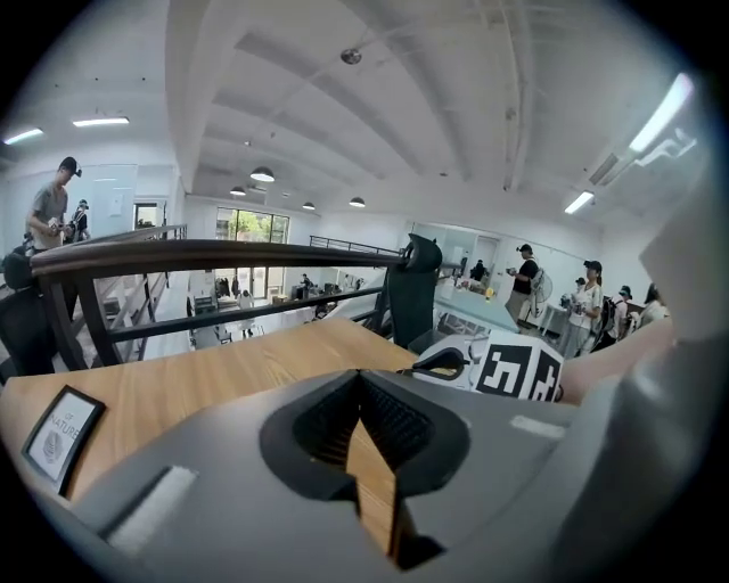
please estimate depth for the point at 433,174
Answer:
4.55 m
Camera distance of the point at 398,360?
Answer:
0.49 m
distance the point at 401,195 and the point at 433,174
Answer:
1.22 m
